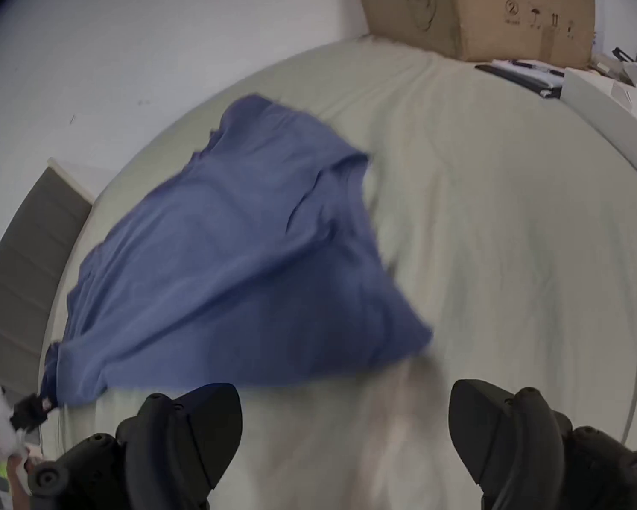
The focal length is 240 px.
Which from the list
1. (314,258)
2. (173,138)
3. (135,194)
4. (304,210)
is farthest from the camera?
(173,138)

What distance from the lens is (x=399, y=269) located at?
15.9cm

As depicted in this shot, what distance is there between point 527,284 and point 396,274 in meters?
0.094

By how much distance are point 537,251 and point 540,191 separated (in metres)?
0.069

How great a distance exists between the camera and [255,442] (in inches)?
5.10

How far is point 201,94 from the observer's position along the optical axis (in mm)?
786

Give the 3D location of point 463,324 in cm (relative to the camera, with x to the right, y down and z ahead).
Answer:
(8.8, 4.1, 12.6)

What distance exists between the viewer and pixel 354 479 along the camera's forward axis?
10.0 centimetres

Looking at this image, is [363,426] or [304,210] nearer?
[363,426]

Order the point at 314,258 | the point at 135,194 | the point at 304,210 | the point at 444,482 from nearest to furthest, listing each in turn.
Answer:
1. the point at 444,482
2. the point at 314,258
3. the point at 304,210
4. the point at 135,194

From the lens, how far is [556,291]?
10.9cm

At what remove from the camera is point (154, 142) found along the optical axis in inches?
29.78

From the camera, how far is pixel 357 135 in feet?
0.848

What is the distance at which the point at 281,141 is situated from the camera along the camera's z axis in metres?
0.310

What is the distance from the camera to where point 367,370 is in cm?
13.3

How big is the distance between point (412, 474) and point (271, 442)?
0.301 feet

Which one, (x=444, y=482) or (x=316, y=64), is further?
(x=316, y=64)

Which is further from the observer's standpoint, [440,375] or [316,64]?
[316,64]

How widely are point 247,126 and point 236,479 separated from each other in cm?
46.3

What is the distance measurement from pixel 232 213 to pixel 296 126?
165mm

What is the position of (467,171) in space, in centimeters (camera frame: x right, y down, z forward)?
(13.1, -7.8, 18.3)

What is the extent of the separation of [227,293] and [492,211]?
0.760 ft

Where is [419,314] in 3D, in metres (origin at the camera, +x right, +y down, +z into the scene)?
(0.062, 0.036, 0.139)
